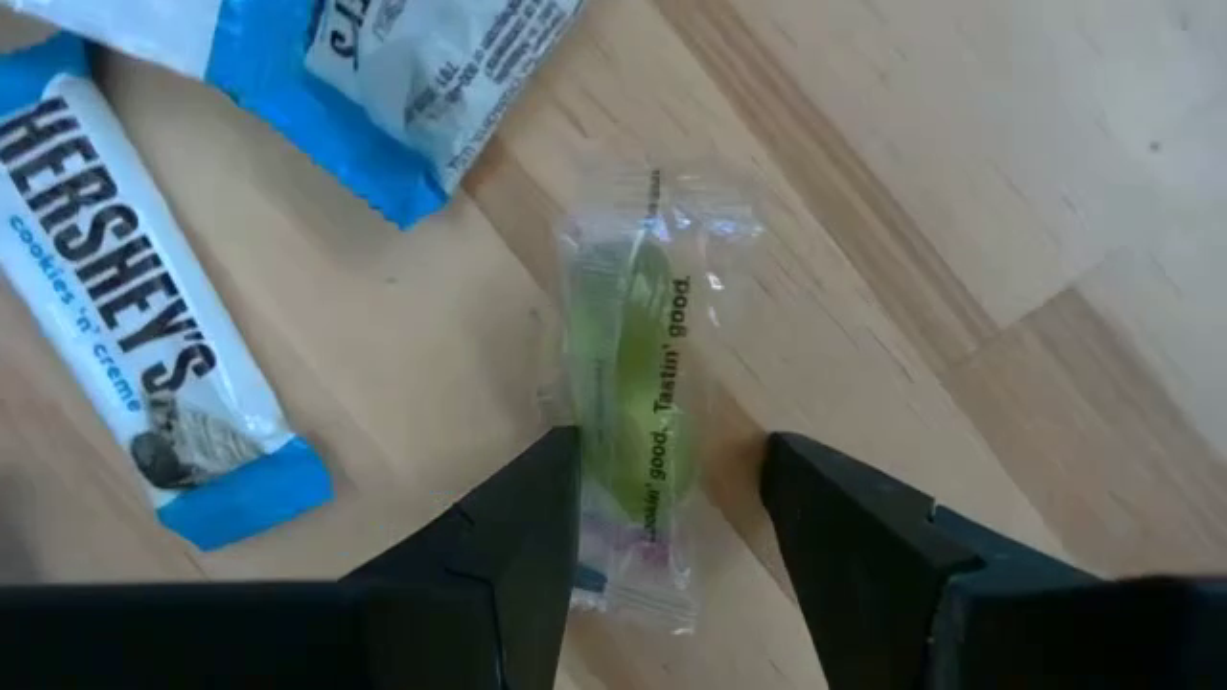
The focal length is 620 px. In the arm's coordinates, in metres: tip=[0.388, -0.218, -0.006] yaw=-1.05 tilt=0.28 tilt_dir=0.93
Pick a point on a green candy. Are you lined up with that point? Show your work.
Green candy: pixel (633, 414)
Going straight down, the gripper lands at: (687, 451)
Error right in the image ≈ -0.009 m
Error up in the image ≈ 0.007 m
Image right, in the arm's axes = (cos(yaw), sin(yaw)) = (cos(-1.05), sin(-1.05)) = (0.498, -0.867)
Image up, in the arm's axes = (-sin(yaw), cos(yaw)) = (0.867, 0.498)
Move = error right × image right + error up × image up = -0.009 × (0.498, -0.867) + 0.007 × (0.867, 0.498) = (0.002, 0.011) m
New position = tip + move = (0.388, -0.218) + (0.002, 0.011) = (0.390, -0.207) m
Distance to move = √(0.002² + 0.011²) = 0.011 m
Lined up (within 0.02 m)? 0.011 < 0.02, so yes
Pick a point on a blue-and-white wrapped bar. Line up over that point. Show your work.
Blue-and-white wrapped bar: pixel (415, 69)
Going straight down, the gripper lands at: (687, 451)
Error right in the image ≈ -0.037 m
Error up in the image ≈ 0.059 m
Image right, in the arm's axes = (cos(yaw), sin(yaw)) = (cos(-1.05), sin(-1.05)) = (0.498, -0.867)
Image up, in the arm's axes = (-sin(yaw), cos(yaw)) = (0.867, 0.498)
Move = error right × image right + error up × image up = -0.037 × (0.498, -0.867) + 0.059 × (0.867, 0.498) = (0.033, 0.061) m
New position = tip + move = (0.388, -0.218) + (0.033, 0.061) = (0.421, -0.157) m
Distance to move = √(0.033² + 0.061²) = 0.069 m
Lined up already (within 0.02 m)? 0.069 ≥ 0.02, so no
